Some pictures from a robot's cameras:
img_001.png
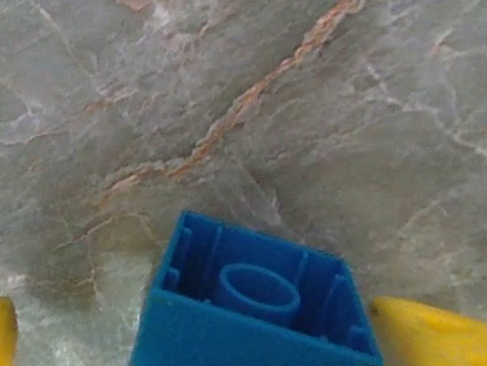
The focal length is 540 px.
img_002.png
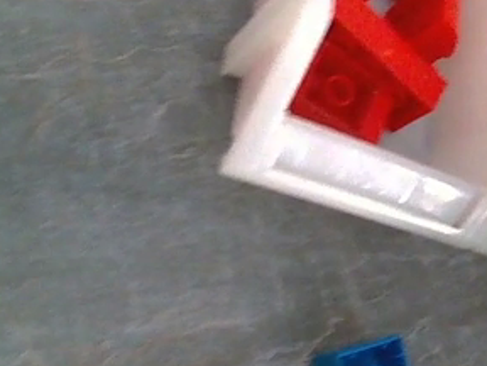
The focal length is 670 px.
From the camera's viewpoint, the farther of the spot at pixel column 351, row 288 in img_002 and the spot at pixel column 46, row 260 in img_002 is the spot at pixel column 351, row 288 in img_002.
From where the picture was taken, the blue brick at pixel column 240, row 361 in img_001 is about seven centimetres away.
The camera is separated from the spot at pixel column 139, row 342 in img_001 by seven centimetres.
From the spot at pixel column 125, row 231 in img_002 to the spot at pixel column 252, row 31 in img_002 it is nine centimetres.
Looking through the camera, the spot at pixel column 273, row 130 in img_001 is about ten centimetres away.
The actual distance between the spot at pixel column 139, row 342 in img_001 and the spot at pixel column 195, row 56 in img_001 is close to five centimetres.
